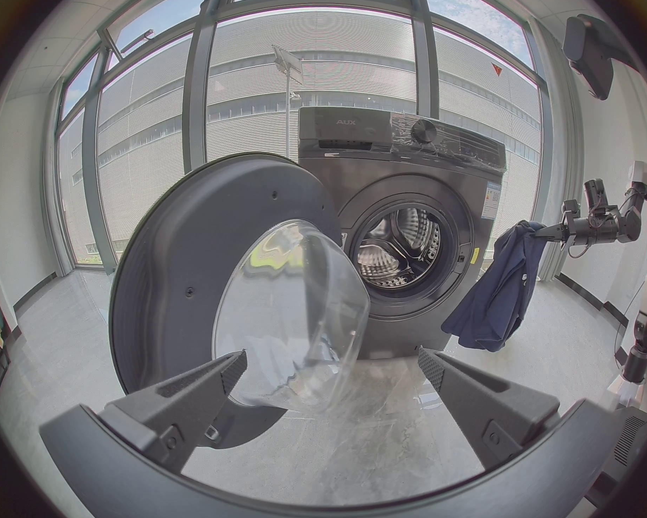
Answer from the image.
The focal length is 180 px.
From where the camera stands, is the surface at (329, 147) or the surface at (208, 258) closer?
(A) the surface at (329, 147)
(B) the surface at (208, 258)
(B) the surface at (208, 258)
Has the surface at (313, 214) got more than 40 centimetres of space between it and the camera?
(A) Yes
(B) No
(B) No
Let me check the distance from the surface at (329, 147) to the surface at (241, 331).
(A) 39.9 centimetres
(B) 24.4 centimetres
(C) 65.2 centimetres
(A) 39.9 centimetres
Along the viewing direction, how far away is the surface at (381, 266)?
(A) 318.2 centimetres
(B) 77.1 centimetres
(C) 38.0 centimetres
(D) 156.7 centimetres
(B) 77.1 centimetres
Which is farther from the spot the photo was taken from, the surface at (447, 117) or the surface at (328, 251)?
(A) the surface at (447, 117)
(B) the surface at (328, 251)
(A) the surface at (447, 117)
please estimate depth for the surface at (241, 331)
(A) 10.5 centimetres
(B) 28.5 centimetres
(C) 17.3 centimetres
(C) 17.3 centimetres
